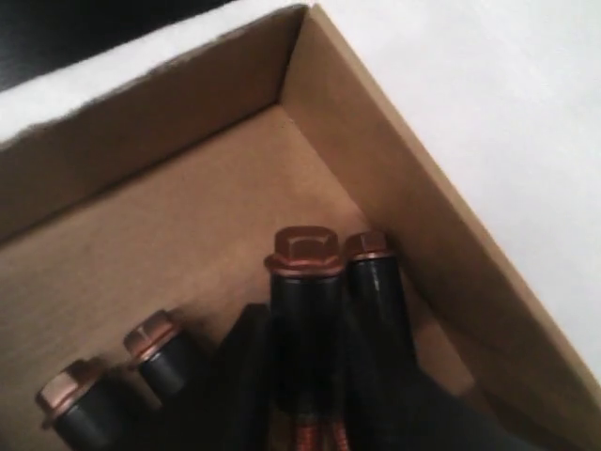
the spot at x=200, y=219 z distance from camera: 6.2 inches
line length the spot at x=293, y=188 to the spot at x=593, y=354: 5.1 inches
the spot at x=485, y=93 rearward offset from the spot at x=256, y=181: 1.2 inches
